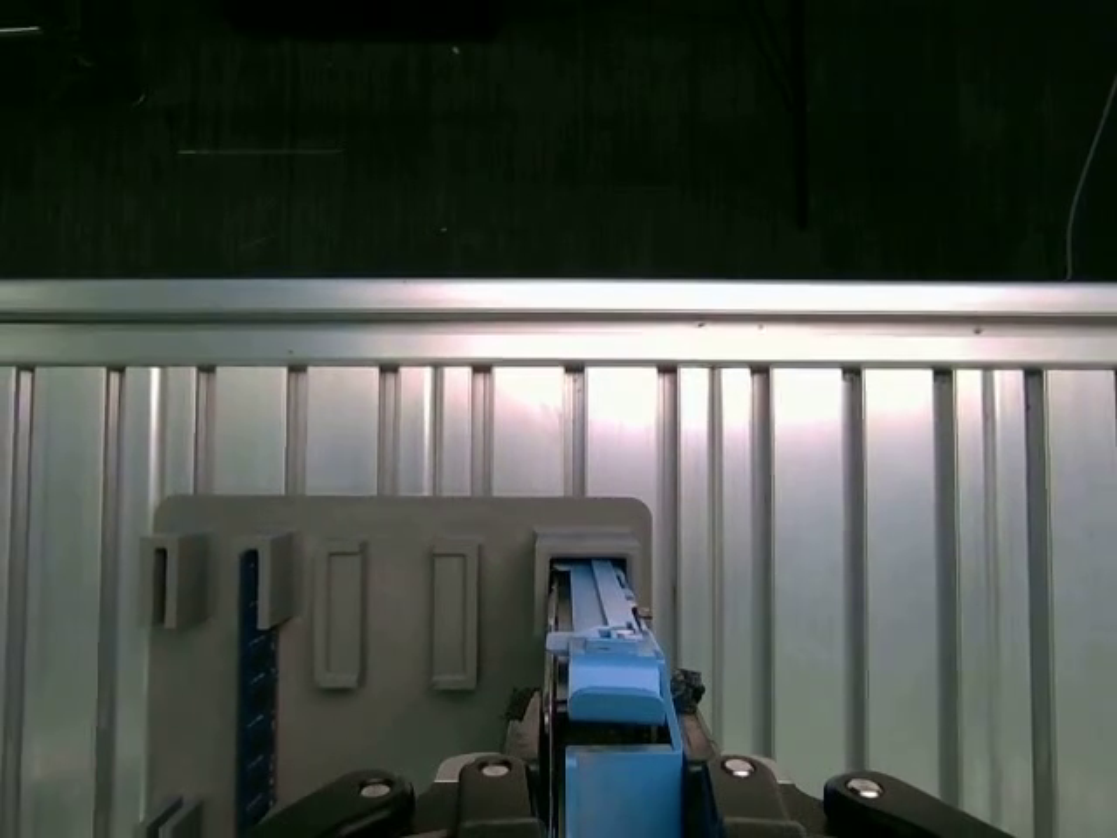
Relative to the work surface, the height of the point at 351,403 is 0 cm.
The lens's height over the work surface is 29 cm.
